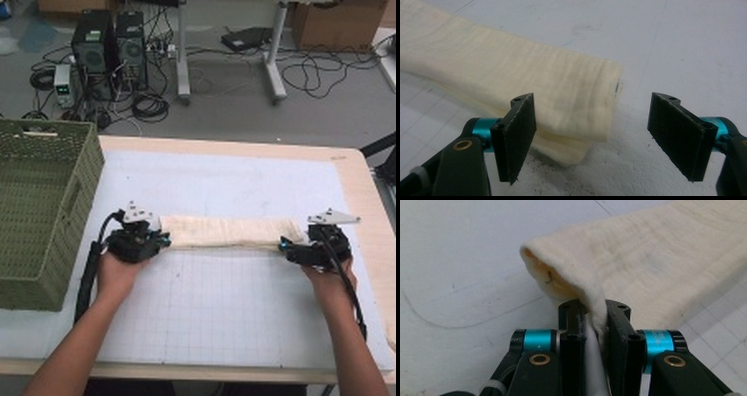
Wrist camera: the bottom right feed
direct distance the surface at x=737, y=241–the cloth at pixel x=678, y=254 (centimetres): 4.6
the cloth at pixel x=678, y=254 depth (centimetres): 16.1
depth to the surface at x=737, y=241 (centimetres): 17.1
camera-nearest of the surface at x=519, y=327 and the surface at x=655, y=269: surface at x=519, y=327
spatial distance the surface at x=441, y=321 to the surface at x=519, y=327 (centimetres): 3.8
